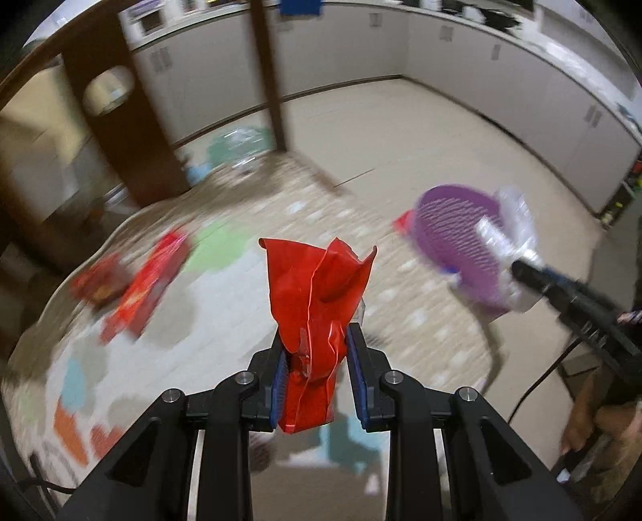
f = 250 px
- Point (516, 371) nearer to the lens than point (346, 331)?
= No
- Give the range difference of point (299, 58) relative to point (310, 406). [metres]
= 1.076
- Can you tell how much farther the camera is from point (337, 98) than from point (497, 183), in metres?
= 0.444
- For the log: distance between point (516, 371) and point (235, 85), in metres?
= 1.903
- Depth to point (235, 85), please. [metres]
= 1.126
- Could you tell me how far apart point (346, 331) and point (497, 183) really are, in metres?
= 1.300
